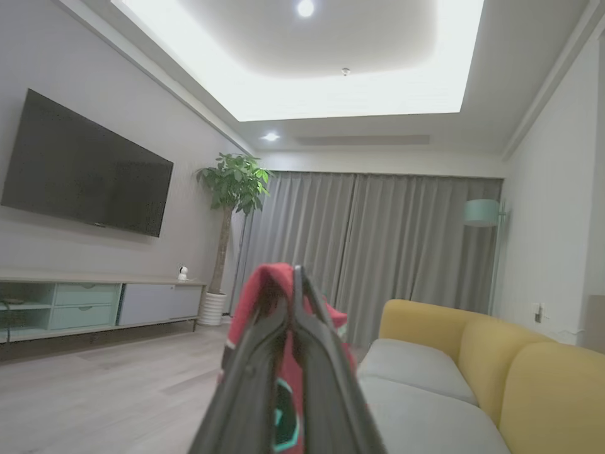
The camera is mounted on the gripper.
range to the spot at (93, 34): 2.24 m
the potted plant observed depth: 3.43 m
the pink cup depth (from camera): pink cup not visible
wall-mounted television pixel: (86, 167)
